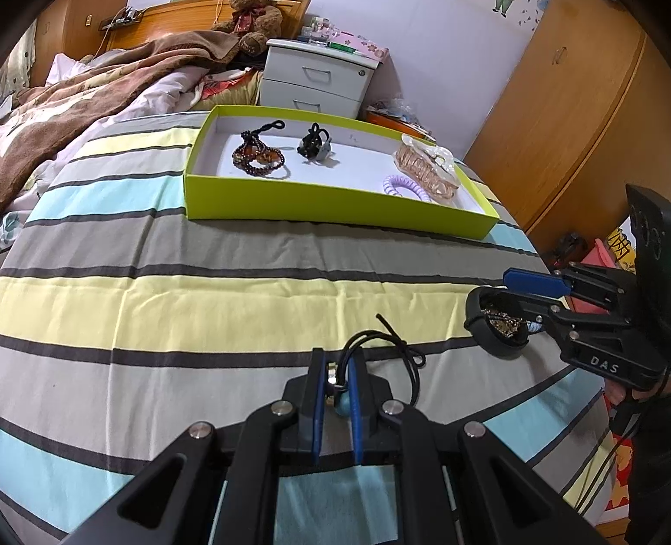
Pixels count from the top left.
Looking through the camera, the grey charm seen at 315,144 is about 23.1 cm away.
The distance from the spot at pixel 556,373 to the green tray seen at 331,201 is 24.8 cm.
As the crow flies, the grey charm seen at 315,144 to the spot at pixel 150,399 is 23.5 cm.
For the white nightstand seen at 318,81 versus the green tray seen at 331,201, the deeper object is the white nightstand.
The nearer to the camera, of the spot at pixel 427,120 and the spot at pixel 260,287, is the spot at pixel 260,287.
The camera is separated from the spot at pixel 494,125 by 97.5 cm.
